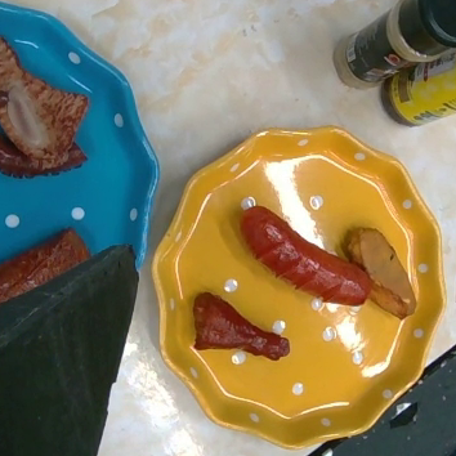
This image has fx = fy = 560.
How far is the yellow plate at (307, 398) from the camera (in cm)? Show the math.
True size ~ 19.1 cm
Opposite edges: (286, 131), (312, 443)
Size in pixels = sqrt((312 - 286)**2 + (443 - 131)**2) = 313 px
Distance = focal length * true size / size in pixels = 560 * 19.1 / 313 = 34.2 cm
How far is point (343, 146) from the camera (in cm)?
36.2
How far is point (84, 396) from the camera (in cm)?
11.4
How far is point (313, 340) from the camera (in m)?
0.356
